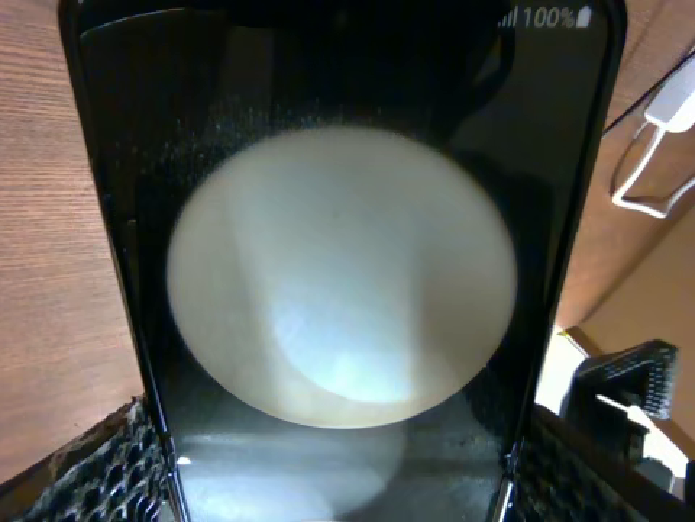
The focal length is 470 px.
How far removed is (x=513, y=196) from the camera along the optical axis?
7.1 cm

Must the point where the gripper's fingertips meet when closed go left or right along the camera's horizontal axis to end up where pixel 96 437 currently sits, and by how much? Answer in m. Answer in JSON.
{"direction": "left", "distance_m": 0.039}

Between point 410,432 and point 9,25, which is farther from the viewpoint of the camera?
point 9,25

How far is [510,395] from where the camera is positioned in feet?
0.286

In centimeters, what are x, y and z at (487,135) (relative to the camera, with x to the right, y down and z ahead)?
(2.0, -1.8, 6.7)

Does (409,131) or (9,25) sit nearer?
(409,131)

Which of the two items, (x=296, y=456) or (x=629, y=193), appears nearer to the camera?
(x=296, y=456)

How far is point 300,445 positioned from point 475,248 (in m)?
0.050

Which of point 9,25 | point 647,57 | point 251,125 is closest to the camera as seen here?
point 251,125

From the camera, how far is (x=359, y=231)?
0.239 feet

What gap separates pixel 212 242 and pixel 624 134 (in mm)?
468

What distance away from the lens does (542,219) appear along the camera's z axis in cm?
7.3

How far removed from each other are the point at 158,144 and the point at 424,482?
8.1 centimetres

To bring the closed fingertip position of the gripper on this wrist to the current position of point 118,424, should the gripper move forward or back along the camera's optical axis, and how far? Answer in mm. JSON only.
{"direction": "back", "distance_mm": 17}

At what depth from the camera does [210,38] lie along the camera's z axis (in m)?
0.063

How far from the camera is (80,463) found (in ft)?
0.215

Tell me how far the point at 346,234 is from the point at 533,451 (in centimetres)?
5.6

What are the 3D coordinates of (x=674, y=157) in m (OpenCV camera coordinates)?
(0.380, -0.121, 0.542)

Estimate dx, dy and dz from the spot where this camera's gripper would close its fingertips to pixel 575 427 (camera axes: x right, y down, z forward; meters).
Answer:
(0.177, 0.094, 0.264)

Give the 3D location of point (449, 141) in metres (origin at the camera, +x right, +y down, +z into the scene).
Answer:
(0.015, -0.017, 0.068)

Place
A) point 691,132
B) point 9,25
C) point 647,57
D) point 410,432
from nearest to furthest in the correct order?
point 410,432, point 9,25, point 647,57, point 691,132

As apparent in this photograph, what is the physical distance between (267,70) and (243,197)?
0.018 meters

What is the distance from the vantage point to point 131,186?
0.070 metres

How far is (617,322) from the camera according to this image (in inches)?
33.10

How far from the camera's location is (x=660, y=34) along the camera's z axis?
35.0 cm

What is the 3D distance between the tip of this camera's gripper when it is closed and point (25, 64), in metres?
0.155

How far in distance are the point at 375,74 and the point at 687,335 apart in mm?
894
